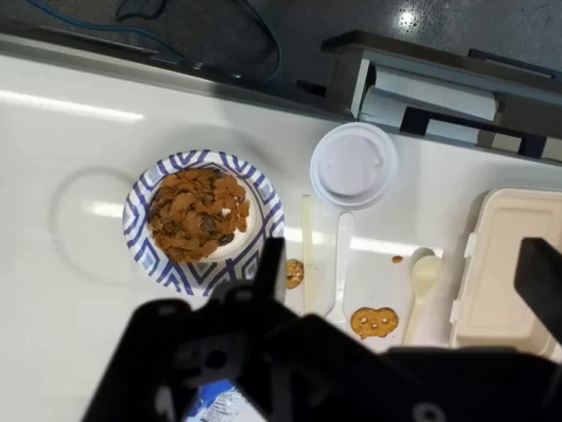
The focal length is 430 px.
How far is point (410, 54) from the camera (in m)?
0.537
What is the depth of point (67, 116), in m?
0.397
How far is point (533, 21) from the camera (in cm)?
128.0
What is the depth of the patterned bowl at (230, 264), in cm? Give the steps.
Real size ≈ 14.8 cm
Edge pixels: (156, 282), (242, 160)
Size in pixels = √((242 - 156)² + (282 - 160)²) = 149 px
Distance from the camera = focal length · real size / size in pixels = 430 · 14.8 / 149 = 42.7 cm
